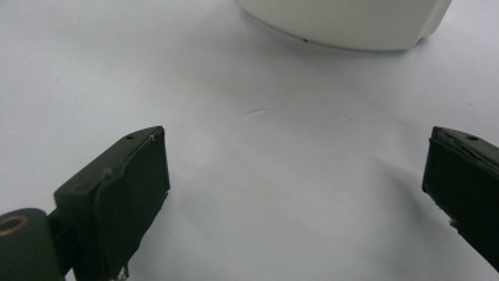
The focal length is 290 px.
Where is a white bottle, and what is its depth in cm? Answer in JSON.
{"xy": [368, 5], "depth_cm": 11.4}
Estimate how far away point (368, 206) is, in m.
0.103
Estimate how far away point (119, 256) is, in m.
0.064
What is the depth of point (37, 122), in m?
0.119
